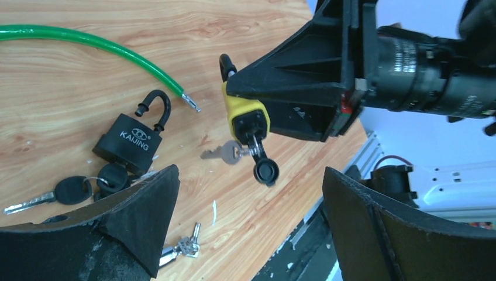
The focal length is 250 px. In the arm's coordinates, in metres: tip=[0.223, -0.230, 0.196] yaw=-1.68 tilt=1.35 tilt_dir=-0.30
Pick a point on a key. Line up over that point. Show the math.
Key: at (73, 190)
Spot straight below the gripper: (144, 206)
Error right in the picture ≈ -0.071 m
Error up in the picture ≈ 0.006 m
Picture right, in the arm's axes = (cos(yaw), sin(yaw)) = (cos(-1.68), sin(-1.68)) = (-0.109, -0.994)
Picture up, in the arm's axes = (-sin(yaw), cos(yaw)) = (0.994, -0.109)
Move = error right × picture right + error up × picture up = -0.071 × (-0.109, -0.994) + 0.006 × (0.994, -0.109) = (0.014, 0.070) m
New position = tip + move = (0.223, -0.230) + (0.014, 0.070) = (0.237, -0.160) m
Length of the move = √(0.014² + 0.070²) = 0.071 m
Lined up already (within 0.02 m)? 0.071 ≥ 0.02, so no
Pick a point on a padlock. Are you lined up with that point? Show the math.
Padlock: at (126, 146)
Spot straight below the gripper: (144, 206)
Error right in the picture ≈ -0.037 m
Error up in the picture ≈ 0.053 m
Picture right, in the arm's axes = (cos(yaw), sin(yaw)) = (cos(-1.68), sin(-1.68)) = (-0.109, -0.994)
Picture up, in the arm's axes = (-sin(yaw), cos(yaw)) = (0.994, -0.109)
Move = error right × picture right + error up × picture up = -0.037 × (-0.109, -0.994) + 0.053 × (0.994, -0.109) = (0.057, 0.031) m
New position = tip + move = (0.223, -0.230) + (0.057, 0.031) = (0.280, -0.199) m
Length of the move = √(0.057² + 0.031²) = 0.065 m
Lined up (within 0.02 m)? 0.065 ≥ 0.02, so no
